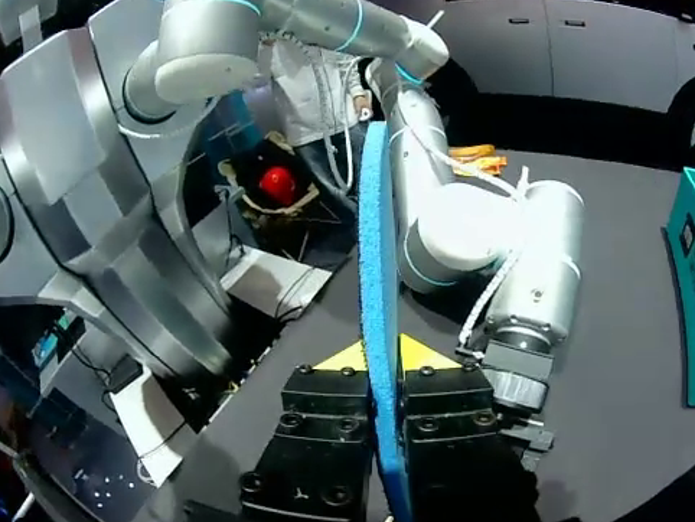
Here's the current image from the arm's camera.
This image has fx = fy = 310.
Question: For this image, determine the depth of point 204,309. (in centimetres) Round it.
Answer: Roughly 72 centimeters

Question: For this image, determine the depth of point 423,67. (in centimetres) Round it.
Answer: Roughly 46 centimeters

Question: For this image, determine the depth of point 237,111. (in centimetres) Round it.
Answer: Roughly 194 centimeters

